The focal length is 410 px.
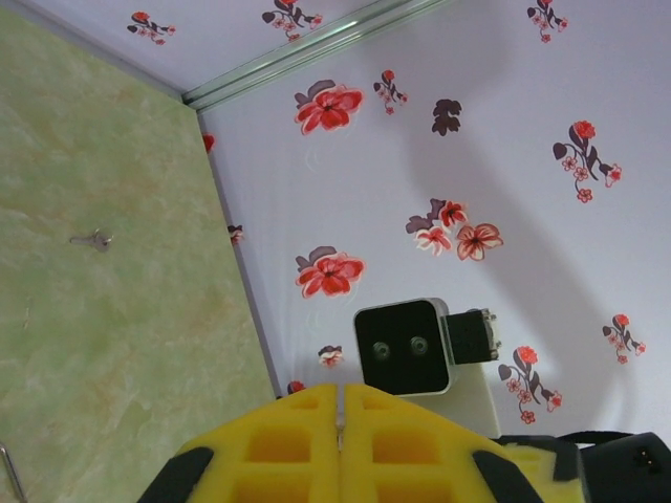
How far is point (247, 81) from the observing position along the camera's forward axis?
0.70 metres

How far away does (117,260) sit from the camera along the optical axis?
1.444ft

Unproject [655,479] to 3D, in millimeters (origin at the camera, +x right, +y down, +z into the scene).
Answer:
(143, 102, 183)

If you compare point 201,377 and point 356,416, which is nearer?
point 356,416

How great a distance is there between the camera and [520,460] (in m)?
0.13

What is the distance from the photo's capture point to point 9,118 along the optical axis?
14.58 inches

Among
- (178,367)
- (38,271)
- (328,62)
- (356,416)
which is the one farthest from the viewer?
(328,62)

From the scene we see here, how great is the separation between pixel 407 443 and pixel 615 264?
64.9 centimetres

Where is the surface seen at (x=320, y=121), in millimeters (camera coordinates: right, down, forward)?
(-26, -218, 690)

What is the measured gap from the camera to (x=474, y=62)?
0.63 meters

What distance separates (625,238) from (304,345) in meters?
0.52

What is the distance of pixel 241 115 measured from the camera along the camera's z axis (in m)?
0.72

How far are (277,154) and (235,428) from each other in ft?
2.22

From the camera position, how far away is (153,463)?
1.327 ft

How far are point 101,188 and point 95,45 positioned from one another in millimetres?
211

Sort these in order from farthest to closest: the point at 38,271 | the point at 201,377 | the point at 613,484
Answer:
the point at 201,377 > the point at 38,271 > the point at 613,484

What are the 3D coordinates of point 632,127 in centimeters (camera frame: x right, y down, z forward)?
(42.0, -17.5, 57.7)

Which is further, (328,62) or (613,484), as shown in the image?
(328,62)

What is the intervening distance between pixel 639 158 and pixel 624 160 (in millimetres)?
18

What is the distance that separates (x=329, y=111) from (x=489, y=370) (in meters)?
0.49

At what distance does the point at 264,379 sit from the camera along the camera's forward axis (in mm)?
655

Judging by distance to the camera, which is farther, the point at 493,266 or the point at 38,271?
the point at 493,266

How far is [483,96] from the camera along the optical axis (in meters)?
0.63
